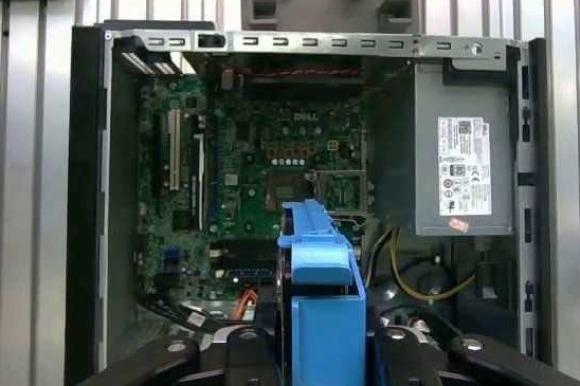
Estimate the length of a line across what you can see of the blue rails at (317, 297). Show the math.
Actual span ≈ 2.5 cm
Opposite edges: (282, 297), (365, 297)
Span in pixels = 365 - 282 = 83 px
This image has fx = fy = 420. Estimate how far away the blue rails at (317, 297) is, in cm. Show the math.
Depth = focal length * actual span / span in pixels = 420 * 2.5 / 83 = 12.7 cm
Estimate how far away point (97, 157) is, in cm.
29.8
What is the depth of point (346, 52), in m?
0.31
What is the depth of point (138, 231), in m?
0.45
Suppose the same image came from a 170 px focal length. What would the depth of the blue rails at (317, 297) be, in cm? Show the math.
Depth = focal length * actual span / span in pixels = 170 * 2.5 / 83 = 5.1 cm
